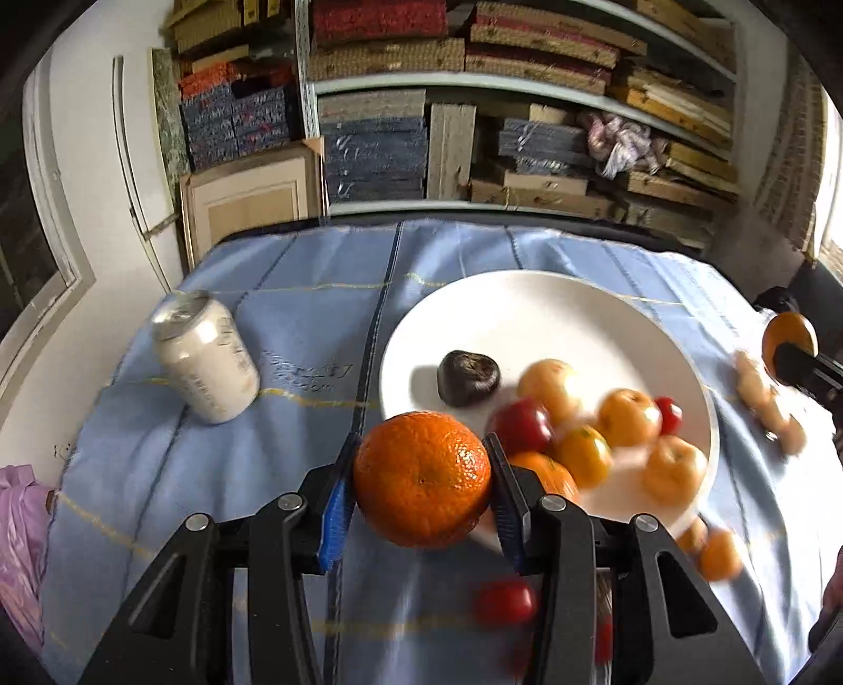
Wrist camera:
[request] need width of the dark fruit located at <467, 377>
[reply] Best guess: 4.3 cm.
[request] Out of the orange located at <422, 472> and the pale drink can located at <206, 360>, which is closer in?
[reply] the orange
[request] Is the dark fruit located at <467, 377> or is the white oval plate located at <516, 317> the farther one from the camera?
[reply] Probably the white oval plate.
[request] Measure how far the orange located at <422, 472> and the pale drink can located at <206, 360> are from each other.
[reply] About 17.4 cm, straight-line.
